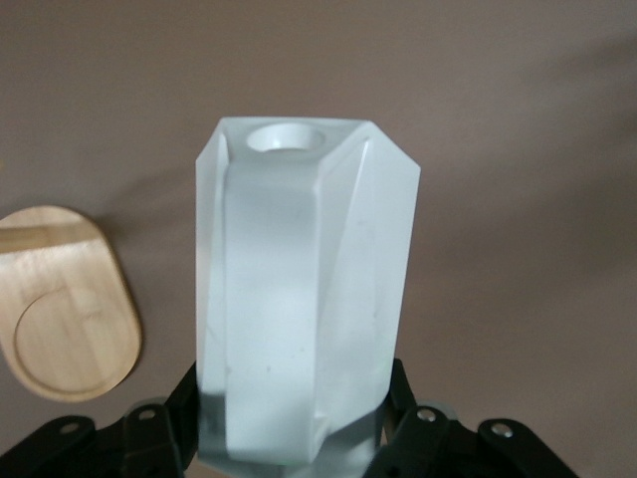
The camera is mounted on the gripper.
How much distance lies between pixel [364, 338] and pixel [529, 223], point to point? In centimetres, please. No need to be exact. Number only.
47

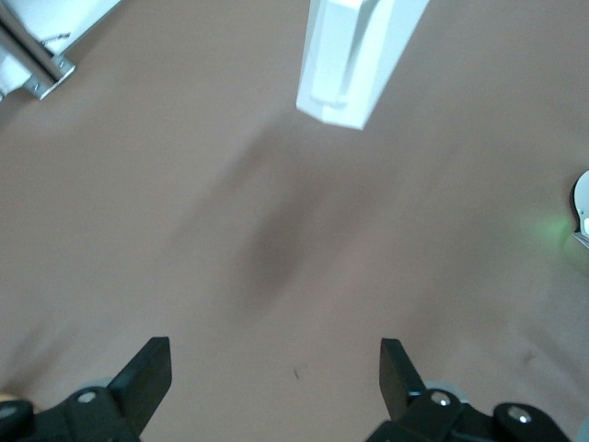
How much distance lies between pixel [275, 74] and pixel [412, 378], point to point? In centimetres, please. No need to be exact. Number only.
67

